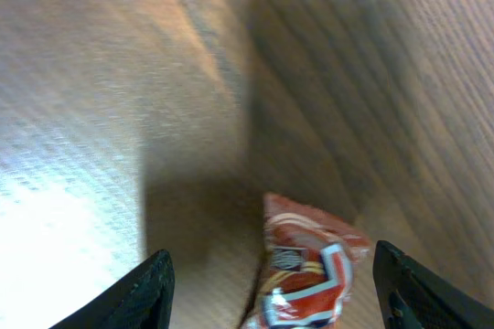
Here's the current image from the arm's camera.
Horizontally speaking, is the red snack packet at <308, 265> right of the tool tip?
Yes
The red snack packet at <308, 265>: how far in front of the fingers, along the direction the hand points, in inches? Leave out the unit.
0.3
